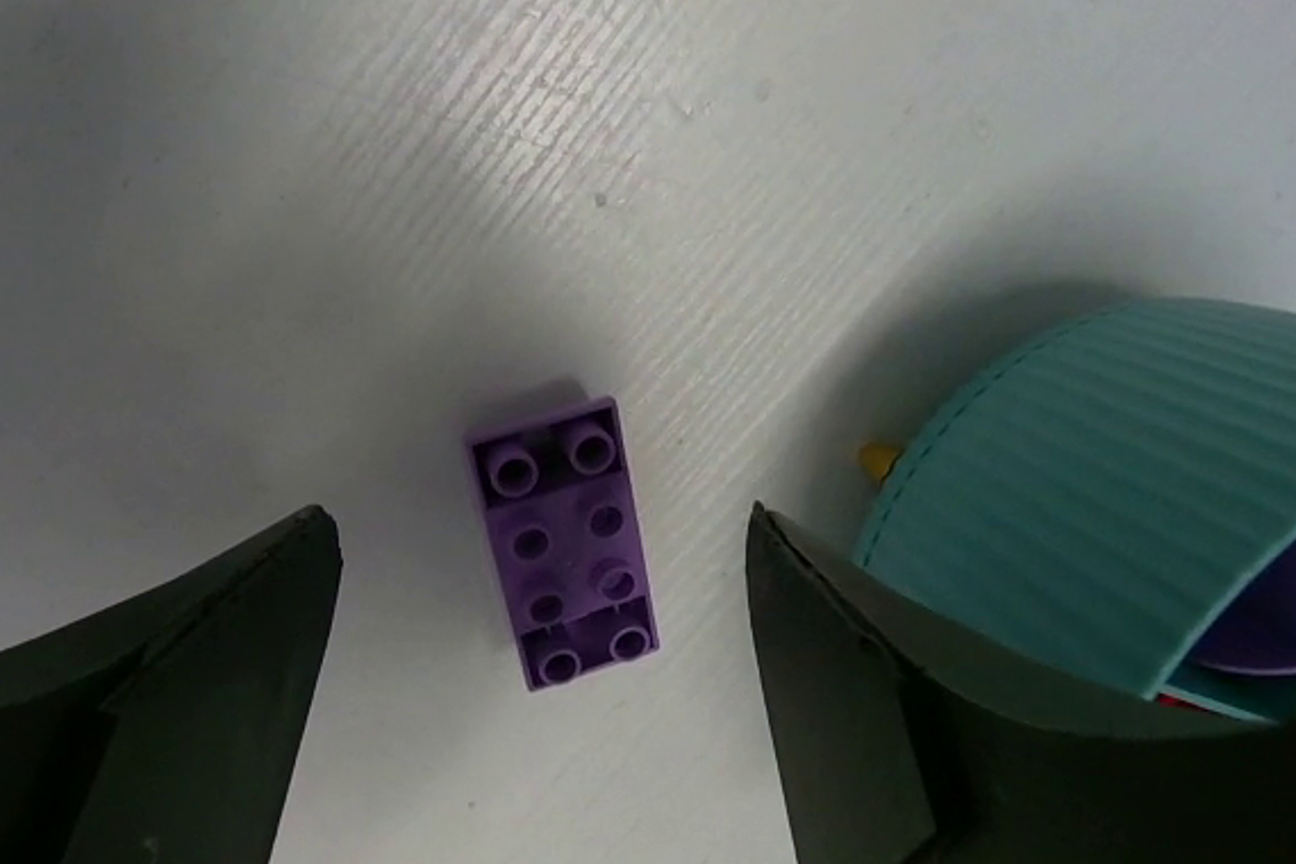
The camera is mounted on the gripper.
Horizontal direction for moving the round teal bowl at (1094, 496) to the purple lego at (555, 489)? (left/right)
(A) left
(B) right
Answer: A
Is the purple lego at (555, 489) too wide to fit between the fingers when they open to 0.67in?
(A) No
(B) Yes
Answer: B
